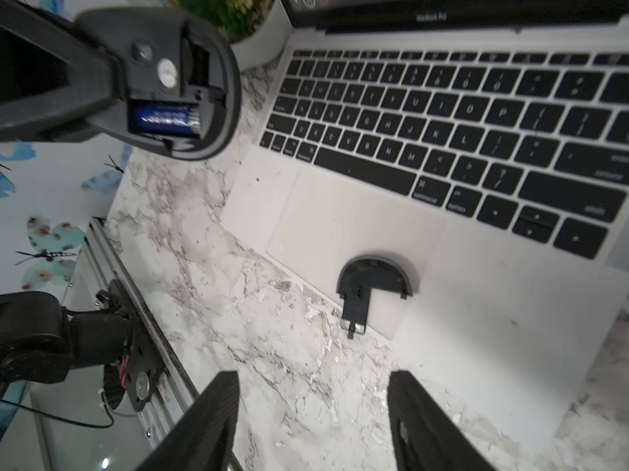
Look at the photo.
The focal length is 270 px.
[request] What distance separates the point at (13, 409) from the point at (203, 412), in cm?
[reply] 81.1
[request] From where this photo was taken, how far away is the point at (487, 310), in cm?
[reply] 15.9
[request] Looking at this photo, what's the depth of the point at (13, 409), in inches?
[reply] 21.1
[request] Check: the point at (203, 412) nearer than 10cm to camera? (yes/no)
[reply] Yes
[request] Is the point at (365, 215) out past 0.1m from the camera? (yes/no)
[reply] Yes
